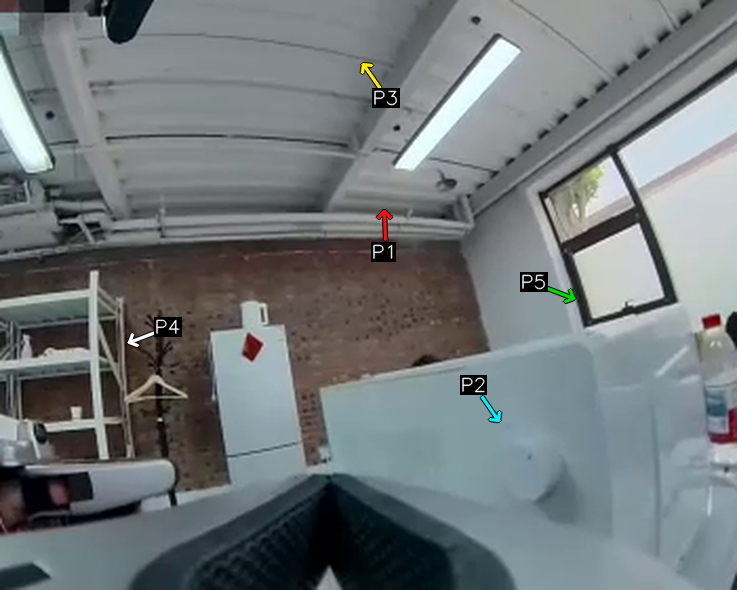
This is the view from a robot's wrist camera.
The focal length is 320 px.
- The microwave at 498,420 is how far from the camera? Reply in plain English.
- Maybe 0.7 feet.
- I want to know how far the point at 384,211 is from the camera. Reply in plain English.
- 11.9 feet.
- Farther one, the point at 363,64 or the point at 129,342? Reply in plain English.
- The farther one is the point at 129,342.
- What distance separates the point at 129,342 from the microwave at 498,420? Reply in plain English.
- I'd say 9.0 feet.
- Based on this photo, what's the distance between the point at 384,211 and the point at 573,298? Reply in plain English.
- ~7.2 feet
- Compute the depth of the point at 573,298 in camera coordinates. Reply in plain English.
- Roughly 9.6 feet.
